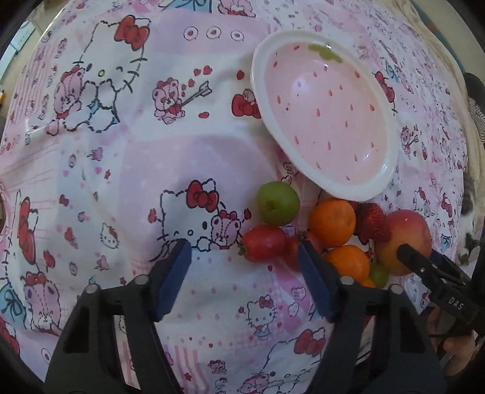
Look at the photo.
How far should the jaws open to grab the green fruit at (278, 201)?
3 cm.
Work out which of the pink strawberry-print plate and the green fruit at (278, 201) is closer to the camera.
The green fruit.
